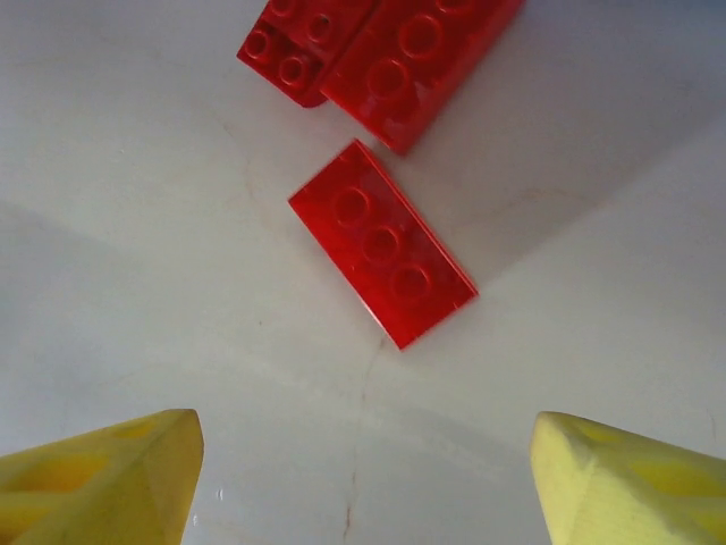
the single brick located at (382, 241) range from camera: 14.5 centimeters
the single brick located at (382, 241) to the reds located at (386, 47) straight line: 6.1 centimeters
the reds located at (386, 47) range from camera: 13.8 centimeters
farther object (the surface at (480, 244) | the surface at (110, 511)): The surface at (480, 244)
the surface at (96, 410) to the surface at (110, 511) straight line: 17.5 centimeters
est. distance the surface at (90, 27) to the surface at (110, 323): 13.0 centimeters
Euclidean the surface at (221, 291)–the surface at (64, 336): 9.0 centimeters
